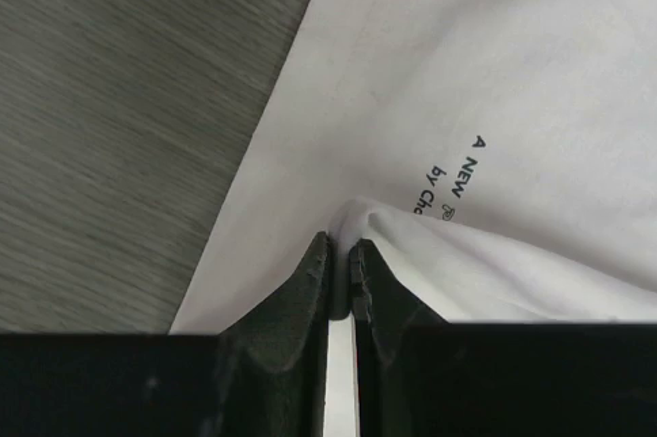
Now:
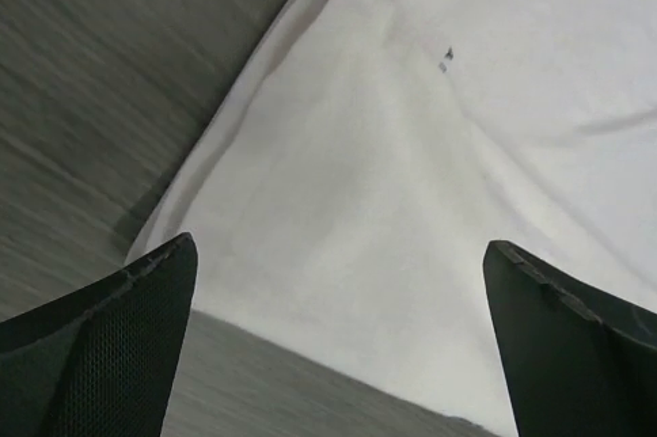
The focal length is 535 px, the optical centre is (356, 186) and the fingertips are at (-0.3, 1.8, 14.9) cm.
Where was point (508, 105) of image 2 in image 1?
[579, 181]
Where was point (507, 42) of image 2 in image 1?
[565, 106]
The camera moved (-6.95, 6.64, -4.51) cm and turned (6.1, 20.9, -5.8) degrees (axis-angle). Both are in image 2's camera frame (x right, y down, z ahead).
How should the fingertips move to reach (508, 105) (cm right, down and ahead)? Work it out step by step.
In image 1: (579, 181)
Lens distortion: small
Without the rotation = (579, 181) rotated by (-6.1, -20.9, 5.8) degrees = (370, 248)
Disparity in y = 248 − 105 = 143 px
Pixels from centre = 248 − 186 = 62 px
Depth = (focal length × move down − pixels from centre × move ahead) / disparity = (535 × 6.64 − 62 × (-4.51)) / 143 = (3552.4 − (-279.62)) / 143 = 3832.02 / 143 = 26.8 cm
Right of the camera = (x − centre x) × depth / focal length = (508 − 356) × 26.8 / 535 = 7.6 cm
Down from the camera = (y − centre y) × depth / focal length = (105 − 186) × 26.8 / 535 = -4.1 cm
From the fingertips = (right, down, depth) − fingertips = (7.6, -4.1, 26.8) − (-0.3, 1.8, 14.9) = (7.9, -5.9, 11.9) cm
If I closed now, would that point be between the fingertips? no
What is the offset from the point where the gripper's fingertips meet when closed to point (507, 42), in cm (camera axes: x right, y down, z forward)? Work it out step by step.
In image 1: (565, 106)
Lens distortion: small
Without the rotation = (565, 106) rotated by (-6.1, -20.9, 5.8) degrees = (363, 178)
Disparity in x = 363 − 507 = -144 px
Pixels from centre = 363 − 356 = 7 px
Depth = (focal length × move right − pixels from centre × move ahead) / disparity = (535 × (-6.95) − 7 × (-4.51)) / (-144) = (-3718.25 − (-31.57)) / (-144) = -3686.68 / (-144) = 25.6 cm
Right of the camera = (x − centre x) × depth / focal length = (507 − 356) × 25.6 / 535 = 7.2 cm
Down from the camera = (y − centre y) × depth / focal length = (42 − 186) × 25.6 / 535 = -6.9 cm
From the fingertips = (right, down, depth) − fingertips = (7.2, -6.9, 25.6) − (-0.3, 1.8, 14.9) = (7.5, -8.7, 10.7) cm
If I closed now, would that point be between the fingertips? no
